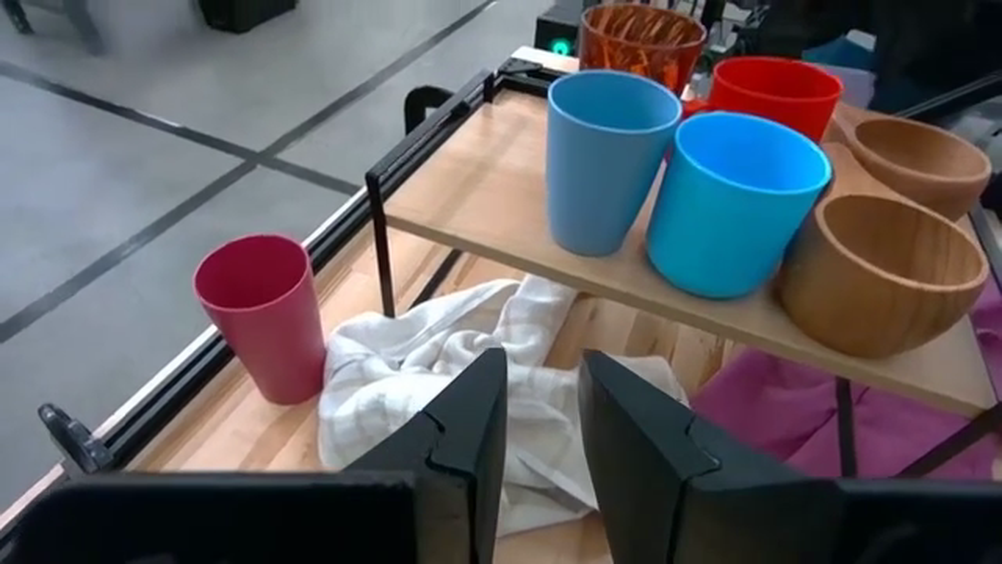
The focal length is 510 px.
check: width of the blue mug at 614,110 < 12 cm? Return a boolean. True
